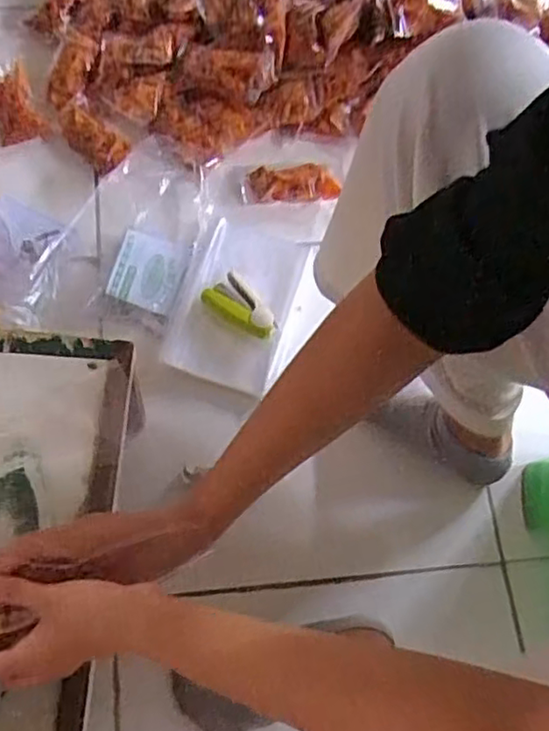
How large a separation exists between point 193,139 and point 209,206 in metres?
0.088

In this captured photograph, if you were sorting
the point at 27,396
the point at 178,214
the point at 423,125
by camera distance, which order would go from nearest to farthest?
the point at 423,125 < the point at 27,396 < the point at 178,214

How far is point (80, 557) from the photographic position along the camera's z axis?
0.409 m

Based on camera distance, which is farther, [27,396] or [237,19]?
[237,19]

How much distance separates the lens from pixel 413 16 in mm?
858

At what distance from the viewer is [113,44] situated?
2.901 feet

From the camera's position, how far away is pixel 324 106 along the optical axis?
87.3cm

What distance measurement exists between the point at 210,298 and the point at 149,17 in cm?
42.4

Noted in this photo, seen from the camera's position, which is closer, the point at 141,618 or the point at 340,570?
the point at 141,618

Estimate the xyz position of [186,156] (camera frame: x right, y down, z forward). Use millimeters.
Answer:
(-104, -239, 808)

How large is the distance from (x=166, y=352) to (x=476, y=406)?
0.326 meters

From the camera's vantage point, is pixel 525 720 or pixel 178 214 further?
pixel 178 214

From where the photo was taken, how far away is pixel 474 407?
0.601m

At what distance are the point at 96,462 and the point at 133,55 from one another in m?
0.590

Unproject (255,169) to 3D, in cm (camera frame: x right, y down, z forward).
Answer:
(-2.5, -23.4, 84.5)

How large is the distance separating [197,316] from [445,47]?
0.371 m

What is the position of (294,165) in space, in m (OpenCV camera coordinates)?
(0.023, -0.239, 0.851)

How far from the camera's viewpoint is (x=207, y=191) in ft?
2.644

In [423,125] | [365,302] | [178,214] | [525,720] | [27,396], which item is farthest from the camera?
[178,214]

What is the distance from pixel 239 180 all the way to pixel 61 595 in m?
0.593

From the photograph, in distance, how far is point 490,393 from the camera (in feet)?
1.957

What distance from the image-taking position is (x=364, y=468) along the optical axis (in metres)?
0.683

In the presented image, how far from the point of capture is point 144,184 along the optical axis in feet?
2.670
